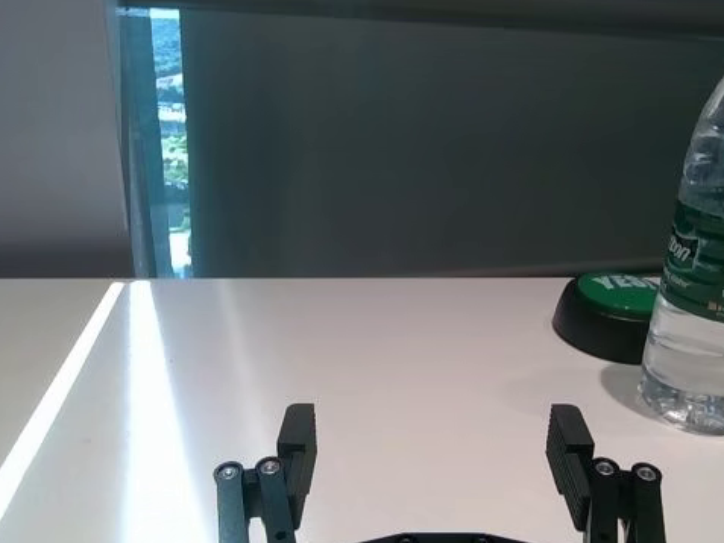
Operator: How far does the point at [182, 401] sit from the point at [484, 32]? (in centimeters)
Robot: 73 centimeters
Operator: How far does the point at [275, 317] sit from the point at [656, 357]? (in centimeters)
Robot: 24 centimeters
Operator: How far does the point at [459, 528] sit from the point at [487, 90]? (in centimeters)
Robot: 77 centimeters
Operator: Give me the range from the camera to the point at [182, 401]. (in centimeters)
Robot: 32 centimeters
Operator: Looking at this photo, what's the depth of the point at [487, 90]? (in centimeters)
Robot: 89 centimeters
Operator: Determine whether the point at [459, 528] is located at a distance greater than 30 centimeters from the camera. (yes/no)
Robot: no
